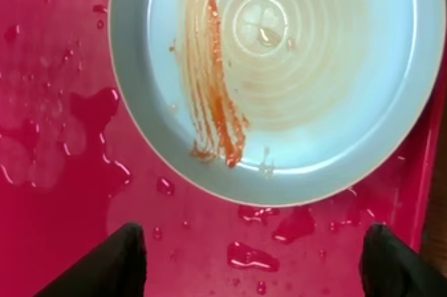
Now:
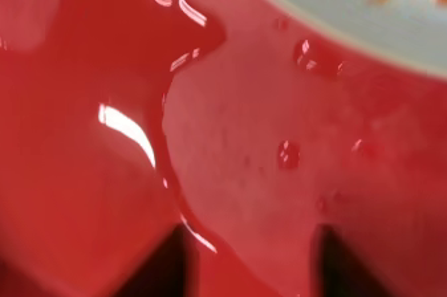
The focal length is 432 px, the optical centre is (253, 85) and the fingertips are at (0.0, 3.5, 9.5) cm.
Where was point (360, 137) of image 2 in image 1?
[184, 223]
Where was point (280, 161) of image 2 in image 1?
[154, 237]
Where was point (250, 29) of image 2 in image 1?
[142, 175]
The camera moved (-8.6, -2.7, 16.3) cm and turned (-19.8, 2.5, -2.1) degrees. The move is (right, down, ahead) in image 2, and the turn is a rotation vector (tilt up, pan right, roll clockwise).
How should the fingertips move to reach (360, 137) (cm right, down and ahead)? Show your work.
Same point in image 1: (184, 223)
Lens distortion: small
Corrected for the turn = (184, 223) rotated by (19.8, -2.5, 2.1) degrees = (166, 67)
Parallax in x = 166 − 360 = -194 px
Pixels from centre = 166 − 253 = -87 px
Depth = (focal length × move right − pixels from centre × move ahead) ÷ parallax = (432 × (-8.6) − (-87) × 16.3) ÷ (-194) = (-3715.2 − (-1418.1)) ÷ (-194) = -2297.1 ÷ (-194) = 11.8 cm
Right of the camera = (x − centre x) × depth ÷ focal length = (360 − 253) × 11.8 ÷ 432 = 2.9 cm
Down from the camera = (y − centre y) × depth ÷ focal length = (137 − 85) × 11.8 ÷ 432 = 1.4 cm
Offset = (right, down, depth) − fingertips = (2.9, 1.4, 11.8) − (0.0, 3.5, 9.5) = (2.9, -2.1, 2.3) cm
Would the fingertips close on that exact spot? no
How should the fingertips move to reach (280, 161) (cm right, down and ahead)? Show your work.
Same point in image 1: (154, 237)
Lens distortion: small
Corrected for the turn = (154, 237) rotated by (19.8, -2.5, 2.1) degrees = (137, 79)
Parallax in x = 137 − 280 = -143 px
Pixels from centre = 137 − 253 = -116 px
Depth = (focal length × move right − pixels from centre × move ahead) ÷ parallax = (432 × (-8.6) − (-116) × 16.3) ÷ (-143) = (-3715.2 − (-1890.8)) ÷ (-143) = -1824.4 ÷ (-143) = 12.8 cm
Right of the camera = (x − centre x) × depth ÷ focal length = (280 − 253) × 12.8 ÷ 432 = 0.8 cm
Down from the camera = (y − centre y) × depth ÷ focal length = (161 − 85) × 12.8 ÷ 432 = 2.3 cm
Offset = (right, down, depth) − fingertips = (0.8, 2.3, 12.8) − (0.0, 3.5, 9.5) = (0.8, -1.2, 3.3) cm
Would the fingertips close on that exact spot? no
